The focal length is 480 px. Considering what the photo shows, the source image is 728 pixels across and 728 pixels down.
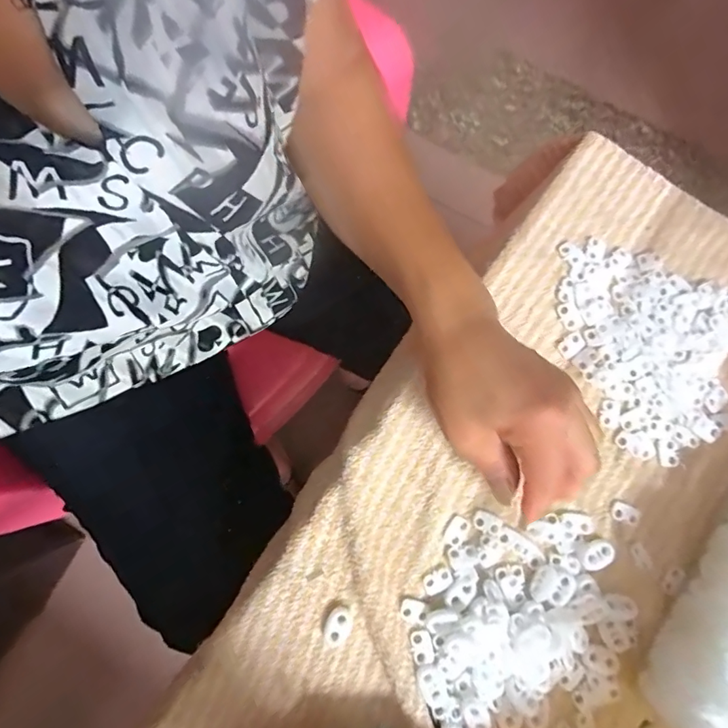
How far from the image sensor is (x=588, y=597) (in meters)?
0.296

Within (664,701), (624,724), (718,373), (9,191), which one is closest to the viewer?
(9,191)

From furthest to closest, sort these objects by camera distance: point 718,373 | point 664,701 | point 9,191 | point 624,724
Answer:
1. point 718,373
2. point 624,724
3. point 664,701
4. point 9,191

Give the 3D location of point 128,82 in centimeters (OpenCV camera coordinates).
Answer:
(-9.2, -11.0, 18.6)

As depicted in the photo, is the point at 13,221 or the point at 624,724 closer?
the point at 13,221

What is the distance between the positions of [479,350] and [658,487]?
186 millimetres

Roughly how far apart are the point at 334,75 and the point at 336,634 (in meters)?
0.345

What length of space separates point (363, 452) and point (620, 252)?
23.1 centimetres

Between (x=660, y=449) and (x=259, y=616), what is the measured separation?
0.285 m

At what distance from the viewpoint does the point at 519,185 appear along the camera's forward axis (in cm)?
43.4

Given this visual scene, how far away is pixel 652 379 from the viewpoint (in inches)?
12.81

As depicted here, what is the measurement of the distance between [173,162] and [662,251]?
33.0 centimetres

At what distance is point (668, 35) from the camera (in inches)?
51.65

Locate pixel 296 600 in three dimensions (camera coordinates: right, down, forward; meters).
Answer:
(-0.042, 0.147, 0.297)

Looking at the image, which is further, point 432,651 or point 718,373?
point 718,373

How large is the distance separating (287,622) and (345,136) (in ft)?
1.010

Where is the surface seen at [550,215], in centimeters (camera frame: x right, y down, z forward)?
(13.6, -10.9, 34.8)

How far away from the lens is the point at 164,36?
18.5 centimetres

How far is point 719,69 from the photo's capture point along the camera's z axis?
1.274m

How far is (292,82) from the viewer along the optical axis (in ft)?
0.900

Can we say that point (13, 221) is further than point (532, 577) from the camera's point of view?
No

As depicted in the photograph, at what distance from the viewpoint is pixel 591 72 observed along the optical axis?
1501 millimetres

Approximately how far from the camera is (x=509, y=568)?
1.002 ft
